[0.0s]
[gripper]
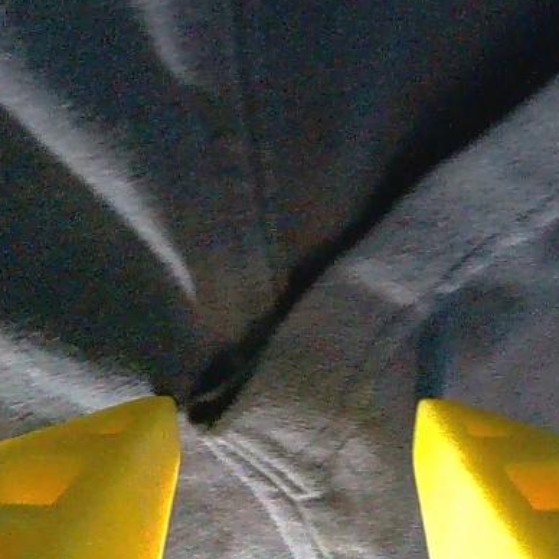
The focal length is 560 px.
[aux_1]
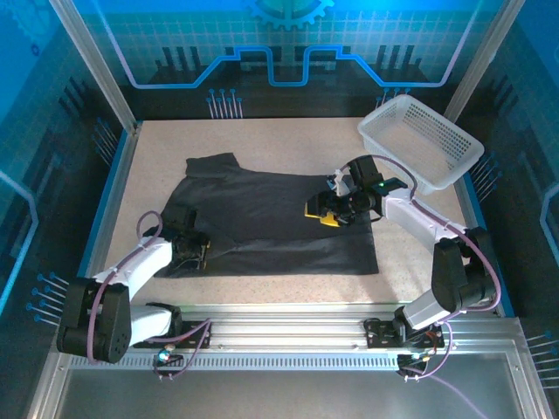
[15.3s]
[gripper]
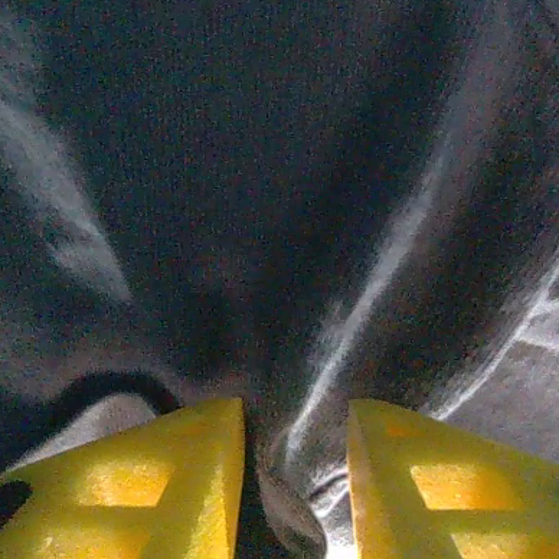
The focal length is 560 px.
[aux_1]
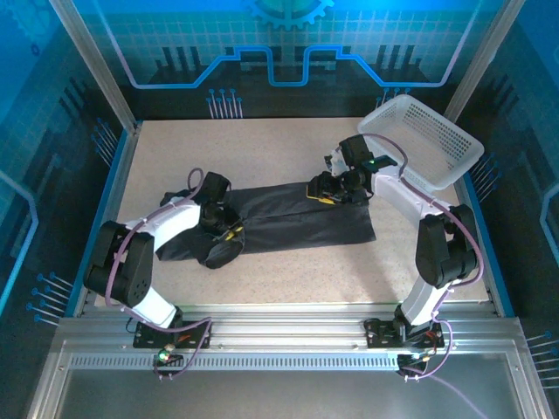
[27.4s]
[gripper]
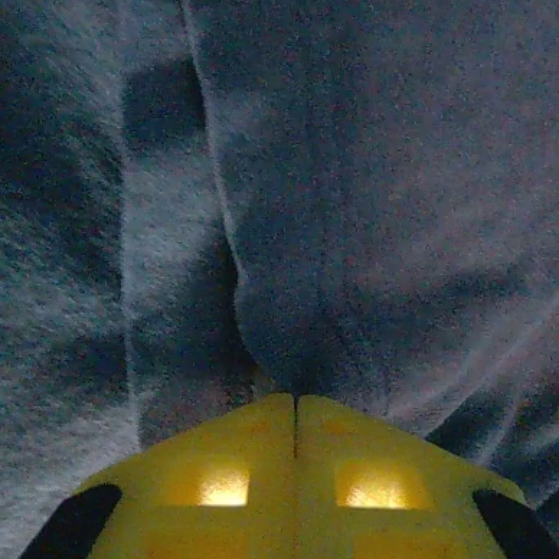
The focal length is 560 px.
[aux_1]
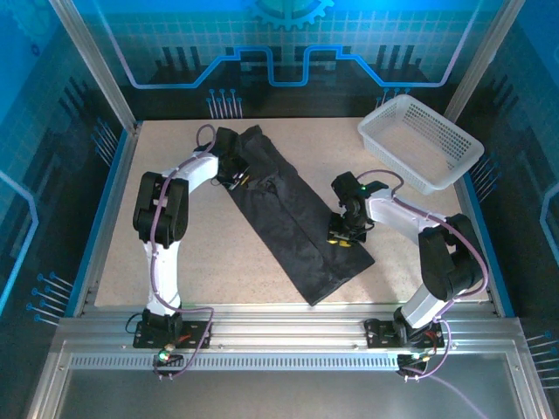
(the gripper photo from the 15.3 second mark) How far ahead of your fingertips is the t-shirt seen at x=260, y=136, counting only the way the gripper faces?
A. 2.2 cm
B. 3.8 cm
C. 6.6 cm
A. 2.2 cm
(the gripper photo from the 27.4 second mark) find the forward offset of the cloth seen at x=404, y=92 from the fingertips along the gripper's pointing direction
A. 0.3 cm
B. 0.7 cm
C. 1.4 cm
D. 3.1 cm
D. 3.1 cm
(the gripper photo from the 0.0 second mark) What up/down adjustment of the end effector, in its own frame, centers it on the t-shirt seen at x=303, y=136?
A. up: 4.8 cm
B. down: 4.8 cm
A. up: 4.8 cm
